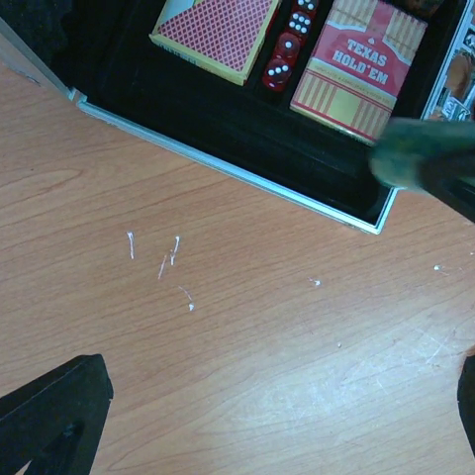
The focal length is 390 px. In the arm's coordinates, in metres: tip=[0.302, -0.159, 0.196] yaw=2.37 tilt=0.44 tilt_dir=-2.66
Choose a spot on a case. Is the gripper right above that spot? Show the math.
Case: pixel (243, 133)
Where the gripper would land: (246, 283)
Error right in the picture ≈ -0.003 m
Error up in the picture ≈ 0.105 m
Picture right, in the arm's axes = (cos(yaw), sin(yaw)) = (cos(2.37), sin(2.37)) = (-0.717, 0.697)
Picture up, in the arm's axes = (-sin(yaw), cos(yaw)) = (-0.697, -0.717)
Move = error right × picture right + error up × picture up = -0.003 × (-0.717, 0.697) + 0.105 × (-0.697, -0.717) = (-0.071, -0.077) m
Goal = tip + move = (0.302, -0.159) + (-0.071, -0.077) = (0.231, -0.236) m
Length of the move = √((-0.071)² + (-0.077)²) = 0.105 m
Lined up (within 0.02 m)? 0.105 ≥ 0.02, so no
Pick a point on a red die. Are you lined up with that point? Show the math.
Red die: pixel (277, 74)
Where the gripper would land: (246, 283)
Error right in the picture ≈ 0.020 m
Error up in the picture ≈ 0.140 m
Picture right, in the arm's axes = (cos(yaw), sin(yaw)) = (cos(2.37), sin(2.37)) = (-0.717, 0.697)
Picture up, in the arm's axes = (-sin(yaw), cos(yaw)) = (-0.697, -0.717)
Move = error right × picture right + error up × picture up = 0.020 × (-0.717, 0.697) + 0.140 × (-0.697, -0.717) = (-0.112, -0.086) m
Goal = tip + move = (0.302, -0.159) + (-0.112, -0.086) = (0.190, -0.245) m
Length of the move = √((-0.112)² + (-0.086)²) = 0.141 m
Lined up (within 0.02 m)? 0.141 ≥ 0.02, so no
